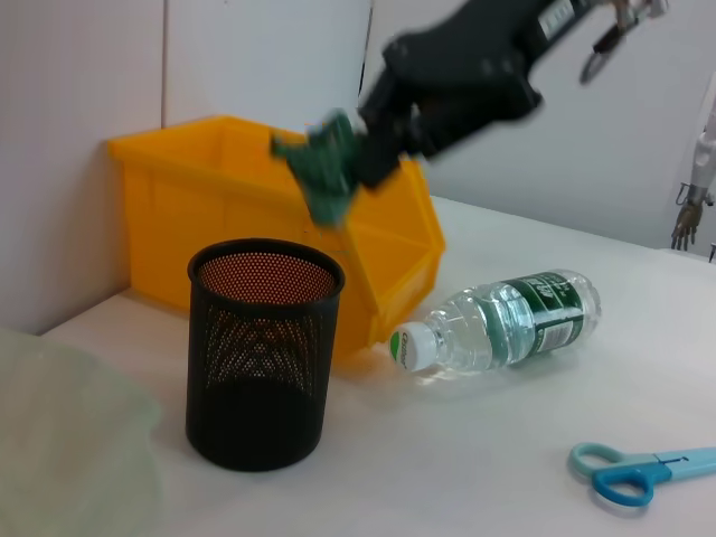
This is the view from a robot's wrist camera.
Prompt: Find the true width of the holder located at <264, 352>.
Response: 7.6cm

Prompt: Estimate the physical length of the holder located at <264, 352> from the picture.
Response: 12.9cm

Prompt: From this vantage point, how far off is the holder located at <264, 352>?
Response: 34.3cm

